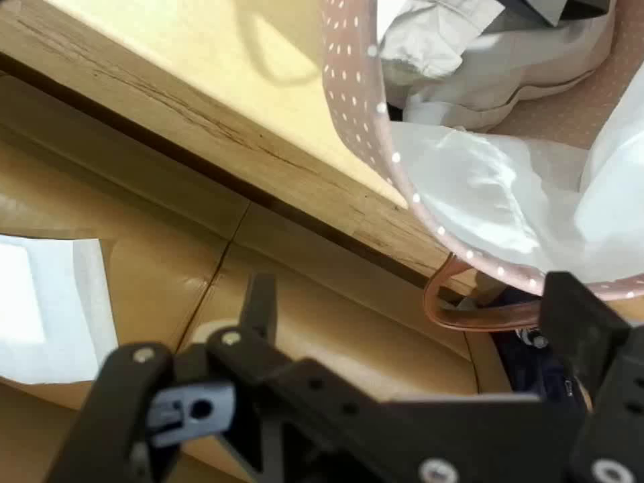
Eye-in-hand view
Query: What is the Euclidean distance between point (26, 58) and point (254, 173) (m)? No need to be exact. Just the number.
Result: 0.53
Query: is point (254, 173) more distant from the lens than point (536, 100)
Write 1 for yes and 0 for no.
Result: 1
Query: Point (26, 58) is it farther from camera than point (536, 236)? Write 1 for yes and 0 for no.
Result: 1
Query: what depth is point (409, 411) at
Give it in m. No need to be exact. Just the number.
Result: 0.09
Query: Is point (289, 36) set back farther from the camera than point (569, 124)? Write 1 for yes and 0 for no.
Result: 1
Query: How much distance lies between point (569, 124) and point (289, 36), point to point (m)? No need to be exact. Just the number.
Result: 0.37
